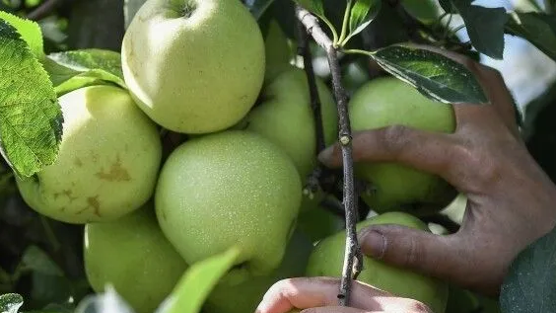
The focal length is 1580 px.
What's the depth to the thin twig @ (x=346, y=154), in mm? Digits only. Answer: 717
